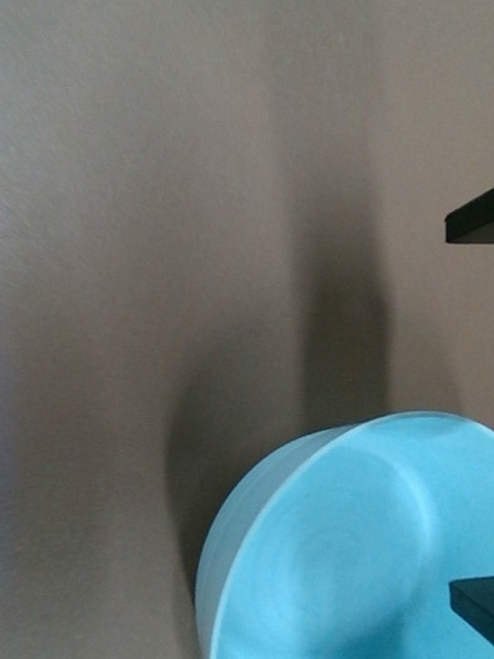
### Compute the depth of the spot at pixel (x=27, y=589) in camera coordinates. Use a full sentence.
The spot at pixel (x=27, y=589) sits 15.6 cm from the camera.

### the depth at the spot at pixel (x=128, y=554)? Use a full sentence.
The estimated depth of the spot at pixel (x=128, y=554) from the camera is 16.8 cm.

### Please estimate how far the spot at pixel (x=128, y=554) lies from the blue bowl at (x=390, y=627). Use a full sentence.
The 3D distance between the spot at pixel (x=128, y=554) and the blue bowl at (x=390, y=627) comes to 10.5 cm.

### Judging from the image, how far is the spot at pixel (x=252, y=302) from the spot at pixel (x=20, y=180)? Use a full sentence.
The distance from the spot at pixel (x=252, y=302) to the spot at pixel (x=20, y=180) is 7.6 cm.

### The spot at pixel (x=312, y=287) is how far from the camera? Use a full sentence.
Looking through the camera, the spot at pixel (x=312, y=287) is about 19.5 cm away.

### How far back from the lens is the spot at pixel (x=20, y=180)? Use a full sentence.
The scene depth at the spot at pixel (x=20, y=180) is 15.9 cm.

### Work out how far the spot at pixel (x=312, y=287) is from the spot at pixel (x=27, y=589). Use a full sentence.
The 3D distance between the spot at pixel (x=312, y=287) and the spot at pixel (x=27, y=589) comes to 12.7 cm.

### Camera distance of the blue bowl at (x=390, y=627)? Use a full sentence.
Measured from the camera, the blue bowl at (x=390, y=627) is 20.4 cm away.

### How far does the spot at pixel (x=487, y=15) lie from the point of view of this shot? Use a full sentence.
The estimated depth of the spot at pixel (x=487, y=15) from the camera is 22.9 cm.

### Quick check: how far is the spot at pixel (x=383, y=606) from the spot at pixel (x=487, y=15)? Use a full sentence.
Taking depth into account, the spot at pixel (x=383, y=606) and the spot at pixel (x=487, y=15) are 22.8 cm apart.

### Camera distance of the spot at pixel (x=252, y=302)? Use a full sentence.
The camera sees the spot at pixel (x=252, y=302) at a depth of 18.6 cm.

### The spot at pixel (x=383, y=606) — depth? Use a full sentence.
The spot at pixel (x=383, y=606) is at a depth of 20.3 cm.

